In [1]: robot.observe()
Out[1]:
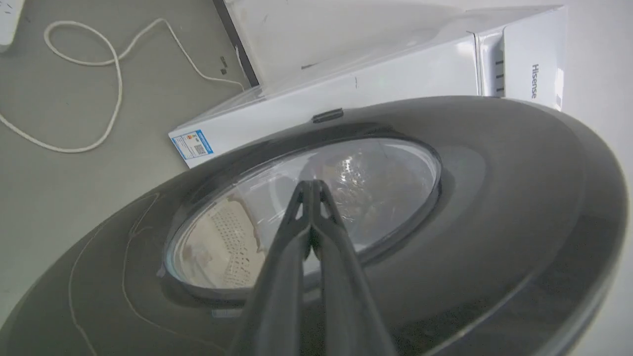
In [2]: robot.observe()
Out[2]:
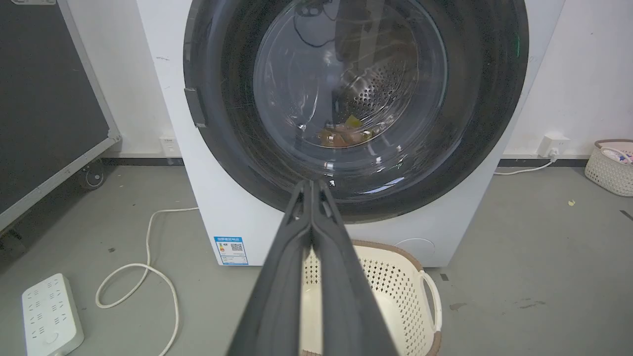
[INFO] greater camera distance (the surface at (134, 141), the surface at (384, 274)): the surface at (134, 141)
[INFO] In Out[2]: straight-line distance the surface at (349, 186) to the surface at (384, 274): 26.7 centimeters
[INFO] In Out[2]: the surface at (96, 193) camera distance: 97.7 centimeters
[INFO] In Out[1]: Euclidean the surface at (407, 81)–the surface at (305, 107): 23.0 centimeters
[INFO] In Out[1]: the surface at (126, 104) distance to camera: 57.8 centimeters
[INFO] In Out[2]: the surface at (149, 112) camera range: 100.5 centimeters
